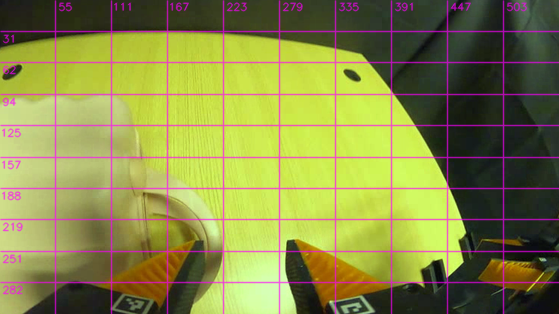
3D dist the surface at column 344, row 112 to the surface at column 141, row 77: 17.6 inches.
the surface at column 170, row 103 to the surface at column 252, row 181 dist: 8.4 inches.
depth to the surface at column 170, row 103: 15.5 inches.
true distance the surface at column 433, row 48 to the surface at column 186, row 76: 35.1 inches.
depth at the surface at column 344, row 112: 21.6 inches.
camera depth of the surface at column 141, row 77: 15.5 inches.
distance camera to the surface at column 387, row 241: 16.6 inches.
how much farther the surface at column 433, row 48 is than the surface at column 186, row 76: 10.9 inches.
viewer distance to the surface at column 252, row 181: 15.1 inches.
